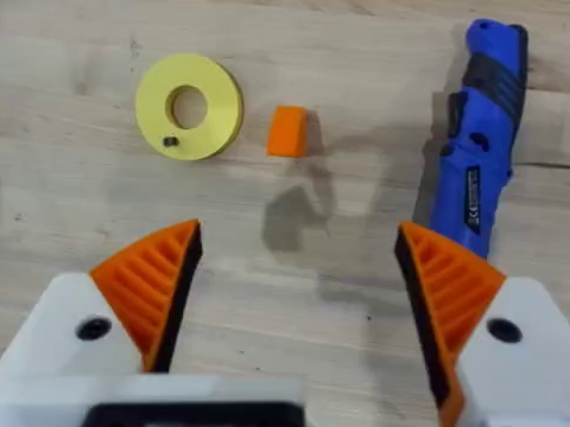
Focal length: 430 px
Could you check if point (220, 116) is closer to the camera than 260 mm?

nope

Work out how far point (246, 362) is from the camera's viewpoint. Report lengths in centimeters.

Somewhere near 40.3 cm.

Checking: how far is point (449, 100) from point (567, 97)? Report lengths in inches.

3.9 in

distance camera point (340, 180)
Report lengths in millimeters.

Point (340, 180) sits about 374 mm away.

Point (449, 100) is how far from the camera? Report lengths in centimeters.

Approximately 33.8 cm.

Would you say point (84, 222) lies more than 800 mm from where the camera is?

nope

